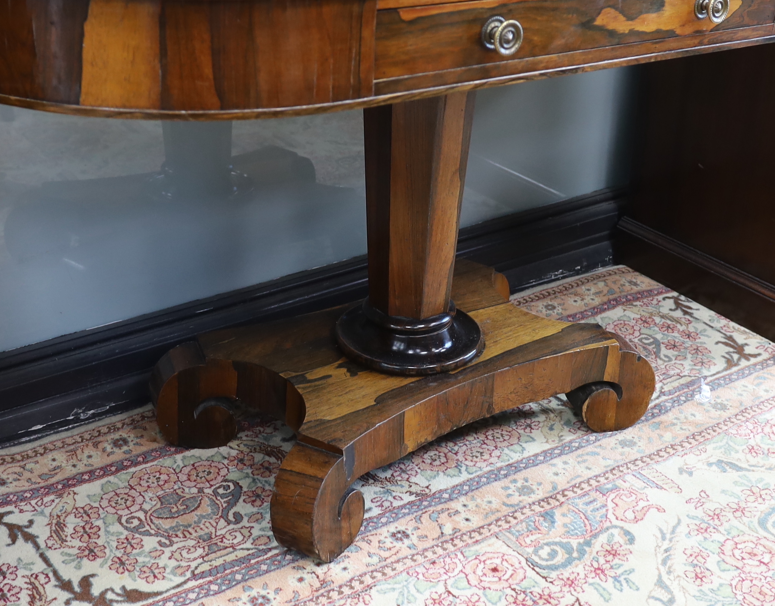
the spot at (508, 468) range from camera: 1.57 m
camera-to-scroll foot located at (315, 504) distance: 1.36 m
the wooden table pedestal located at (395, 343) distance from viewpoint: 1.53 m
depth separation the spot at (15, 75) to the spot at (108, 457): 0.51 m
